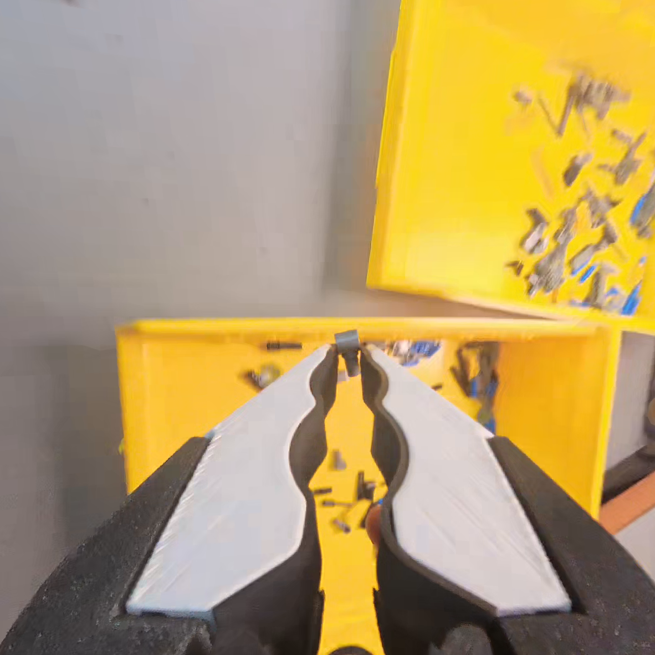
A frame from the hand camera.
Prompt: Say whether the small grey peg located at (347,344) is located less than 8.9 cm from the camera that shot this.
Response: no

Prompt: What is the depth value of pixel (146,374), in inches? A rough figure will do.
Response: 10 in

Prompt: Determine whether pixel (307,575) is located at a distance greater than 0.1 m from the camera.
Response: no

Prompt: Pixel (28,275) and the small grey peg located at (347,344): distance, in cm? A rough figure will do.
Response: 22 cm

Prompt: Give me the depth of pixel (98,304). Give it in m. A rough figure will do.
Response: 0.28 m

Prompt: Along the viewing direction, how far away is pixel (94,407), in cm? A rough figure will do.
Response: 28 cm

